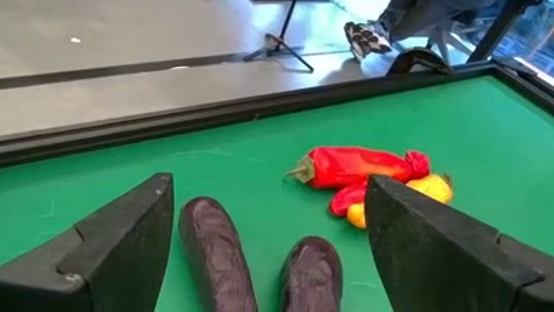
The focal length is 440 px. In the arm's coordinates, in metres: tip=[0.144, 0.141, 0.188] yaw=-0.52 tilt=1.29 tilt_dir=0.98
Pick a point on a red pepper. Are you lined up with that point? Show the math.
Red pepper: pixel (332, 166)
Spot straight below the gripper: below the picture
Gap right in the picture ≈ 0.136 m
Gap up in the picture ≈ 0.223 m
Picture right, in the arm's axes = (cos(yaw), sin(yaw)) = (cos(-0.52), sin(-0.52)) = (0.868, -0.497)
Picture up, in the arm's axes = (-sin(yaw), cos(yaw)) = (0.497, 0.868)
Move = gap right * picture right + gap up * picture up = 0.136 * (0.868, -0.497) + 0.223 * (0.497, 0.868) = (0.229, 0.126) m
New position = tip + move = (0.144, 0.141) + (0.229, 0.126) = (0.373, 0.267) m
Length of the move = sqrt(0.229^2 + 0.126^2) = 0.261 m
Lined up (within 0.02 m)? 0.261 >= 0.02, so no
